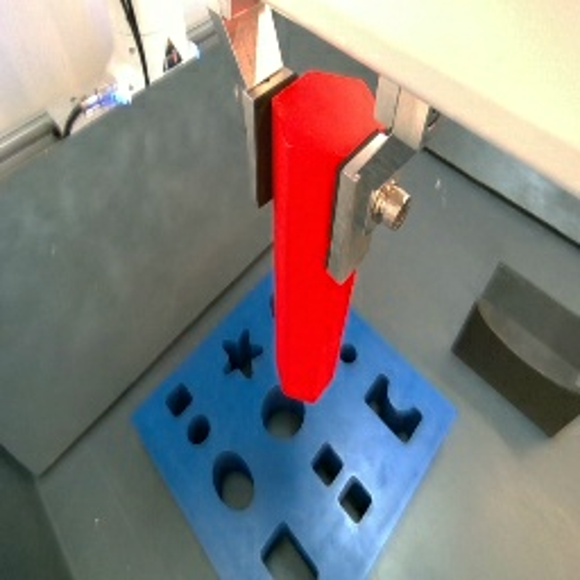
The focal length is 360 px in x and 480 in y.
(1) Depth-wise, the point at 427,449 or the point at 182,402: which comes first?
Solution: point at 427,449
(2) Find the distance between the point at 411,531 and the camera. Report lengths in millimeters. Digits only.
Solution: 335
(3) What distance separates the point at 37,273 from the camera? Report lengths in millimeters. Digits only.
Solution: 336
